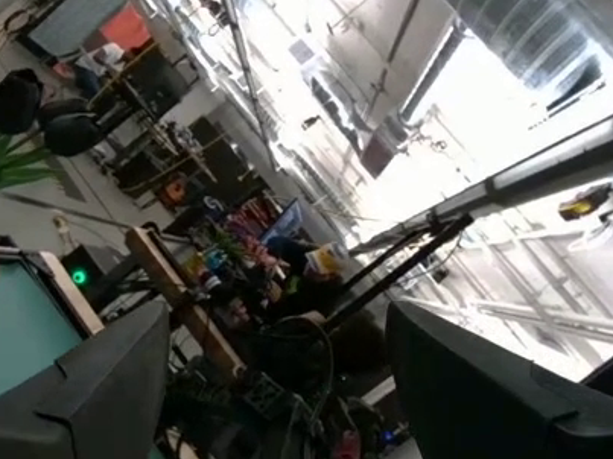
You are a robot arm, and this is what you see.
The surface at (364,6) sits 4.3 m from the camera.
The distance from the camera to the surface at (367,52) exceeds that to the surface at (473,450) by 4.6 m.
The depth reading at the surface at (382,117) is 5.1 m.
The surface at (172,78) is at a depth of 5.4 m.
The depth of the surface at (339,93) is 5.3 m.
